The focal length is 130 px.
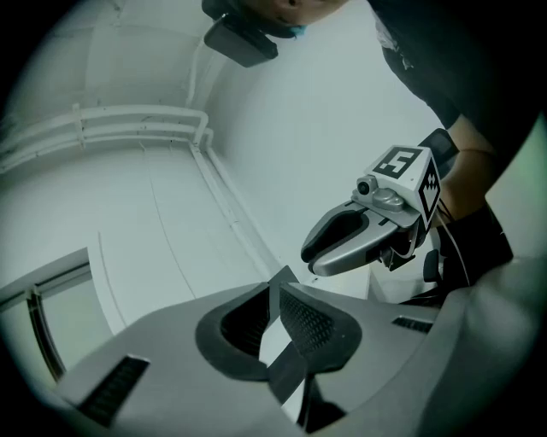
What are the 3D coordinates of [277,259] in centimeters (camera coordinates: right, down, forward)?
(3.3, 37.5, 119.2)

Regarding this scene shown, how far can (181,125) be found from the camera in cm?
108.6

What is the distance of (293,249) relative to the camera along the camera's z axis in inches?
48.18

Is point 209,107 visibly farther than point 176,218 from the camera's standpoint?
Yes

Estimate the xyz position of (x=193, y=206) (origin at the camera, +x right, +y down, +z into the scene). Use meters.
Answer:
(-0.715, -0.114, 1.039)

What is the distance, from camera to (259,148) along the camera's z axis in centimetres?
126.8

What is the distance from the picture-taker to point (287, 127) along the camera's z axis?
3.445 ft

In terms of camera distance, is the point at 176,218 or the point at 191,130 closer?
the point at 176,218

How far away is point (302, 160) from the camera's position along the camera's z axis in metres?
1.051

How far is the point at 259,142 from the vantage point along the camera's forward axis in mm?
1252

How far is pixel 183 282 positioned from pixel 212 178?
1.030m

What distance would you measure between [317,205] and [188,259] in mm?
1090

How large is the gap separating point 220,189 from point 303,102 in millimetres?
1166

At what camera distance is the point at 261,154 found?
1269 mm

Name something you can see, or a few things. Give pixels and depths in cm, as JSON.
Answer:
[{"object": "desk mat", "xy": [283, 276], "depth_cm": 102.8}]

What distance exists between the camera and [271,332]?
0.687 meters

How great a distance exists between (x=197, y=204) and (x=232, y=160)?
771 mm

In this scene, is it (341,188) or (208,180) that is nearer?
(341,188)
